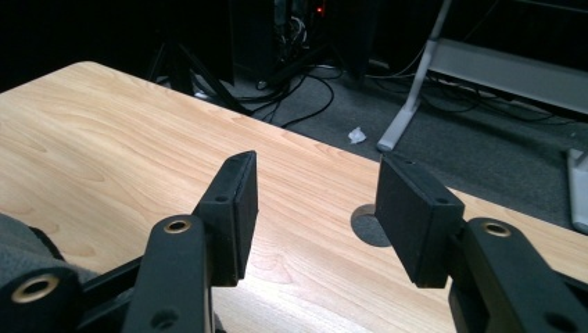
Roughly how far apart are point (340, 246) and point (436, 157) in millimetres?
1182

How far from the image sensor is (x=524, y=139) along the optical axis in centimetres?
140.5

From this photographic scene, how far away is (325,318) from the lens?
0.744 ft

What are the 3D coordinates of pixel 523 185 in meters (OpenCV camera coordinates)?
(0.918, 0.076, 1.193)

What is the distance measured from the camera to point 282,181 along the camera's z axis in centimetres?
32.6

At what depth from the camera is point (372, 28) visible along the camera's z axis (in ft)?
4.170

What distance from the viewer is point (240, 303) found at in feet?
0.765

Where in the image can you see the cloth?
[20,240]

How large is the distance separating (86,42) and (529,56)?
189.4cm

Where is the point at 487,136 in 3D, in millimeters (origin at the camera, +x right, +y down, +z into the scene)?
(917, -139, 1415)

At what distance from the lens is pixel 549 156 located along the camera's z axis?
132.4 centimetres

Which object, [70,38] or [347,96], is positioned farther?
[347,96]

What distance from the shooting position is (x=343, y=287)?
0.800ft

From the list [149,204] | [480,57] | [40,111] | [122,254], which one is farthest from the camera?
[480,57]

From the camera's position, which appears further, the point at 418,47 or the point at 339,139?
the point at 418,47

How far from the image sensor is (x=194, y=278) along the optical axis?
2.11 inches

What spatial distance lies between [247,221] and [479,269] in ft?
0.186

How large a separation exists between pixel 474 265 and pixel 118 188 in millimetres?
335
